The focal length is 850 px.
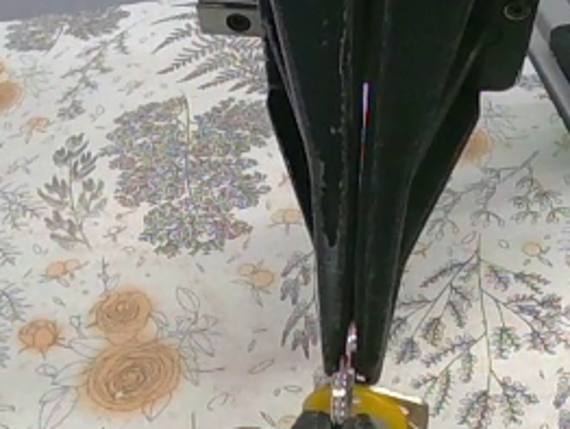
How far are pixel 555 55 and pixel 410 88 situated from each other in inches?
15.66

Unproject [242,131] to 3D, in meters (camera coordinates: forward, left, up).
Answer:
(0.505, 0.024, 0.047)

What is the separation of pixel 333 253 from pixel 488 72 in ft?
0.224

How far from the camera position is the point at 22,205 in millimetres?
478

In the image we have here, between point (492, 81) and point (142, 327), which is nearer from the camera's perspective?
point (492, 81)

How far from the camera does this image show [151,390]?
0.359 meters

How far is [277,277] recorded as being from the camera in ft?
1.324

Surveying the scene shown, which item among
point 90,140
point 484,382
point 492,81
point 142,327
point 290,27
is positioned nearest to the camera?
point 290,27

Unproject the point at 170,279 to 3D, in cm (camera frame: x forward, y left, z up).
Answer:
(41.2, 5.4, -3.2)

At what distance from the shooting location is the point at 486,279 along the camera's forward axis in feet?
1.256

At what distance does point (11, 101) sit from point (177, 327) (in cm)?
25.2

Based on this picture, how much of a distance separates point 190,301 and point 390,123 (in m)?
0.263

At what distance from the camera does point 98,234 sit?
0.448m

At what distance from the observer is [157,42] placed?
0.607 meters

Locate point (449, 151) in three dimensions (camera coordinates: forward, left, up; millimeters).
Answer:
(193, -37, 14)

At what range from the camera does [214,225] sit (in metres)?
0.442

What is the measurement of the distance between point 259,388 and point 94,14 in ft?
1.286

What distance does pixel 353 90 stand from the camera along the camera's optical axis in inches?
5.97

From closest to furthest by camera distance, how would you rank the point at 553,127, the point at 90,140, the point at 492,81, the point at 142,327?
the point at 492,81
the point at 142,327
the point at 553,127
the point at 90,140

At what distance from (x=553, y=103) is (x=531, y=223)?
0.110 m

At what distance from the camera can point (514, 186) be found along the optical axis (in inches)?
17.06

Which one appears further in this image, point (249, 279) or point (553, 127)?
point (553, 127)
